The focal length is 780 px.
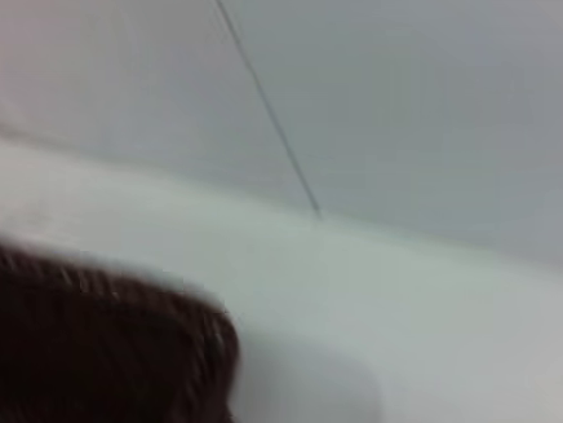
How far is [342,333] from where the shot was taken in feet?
1.52

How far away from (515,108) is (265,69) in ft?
0.47

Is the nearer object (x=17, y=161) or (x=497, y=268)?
(x=497, y=268)

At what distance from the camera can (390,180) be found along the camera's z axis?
44.9cm

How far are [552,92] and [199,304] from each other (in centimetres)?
18.4

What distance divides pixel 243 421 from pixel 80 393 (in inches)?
3.88

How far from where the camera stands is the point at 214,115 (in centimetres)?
49.2

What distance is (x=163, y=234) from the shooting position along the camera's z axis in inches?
22.25

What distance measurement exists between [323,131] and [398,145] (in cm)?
4.8

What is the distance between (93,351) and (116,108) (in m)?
0.19

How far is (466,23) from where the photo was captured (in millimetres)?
334

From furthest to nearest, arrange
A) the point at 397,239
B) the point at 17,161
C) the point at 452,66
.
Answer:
the point at 17,161 > the point at 397,239 > the point at 452,66

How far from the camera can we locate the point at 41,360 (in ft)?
1.52

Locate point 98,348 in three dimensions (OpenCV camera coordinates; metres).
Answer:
(-0.094, 0.071, 0.419)

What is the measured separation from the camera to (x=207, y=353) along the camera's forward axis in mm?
343

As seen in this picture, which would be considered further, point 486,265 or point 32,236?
point 32,236

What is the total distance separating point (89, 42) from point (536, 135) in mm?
287

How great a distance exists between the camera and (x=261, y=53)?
42.2 cm

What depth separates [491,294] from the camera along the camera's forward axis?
1.474 feet

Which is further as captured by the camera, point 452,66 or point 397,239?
point 397,239

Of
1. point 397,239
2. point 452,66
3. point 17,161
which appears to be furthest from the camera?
point 17,161

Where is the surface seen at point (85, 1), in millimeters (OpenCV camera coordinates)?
(-115, -124, 471)

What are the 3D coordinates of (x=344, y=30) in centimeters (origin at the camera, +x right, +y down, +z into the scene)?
(3.0, -8.8, 37.6)
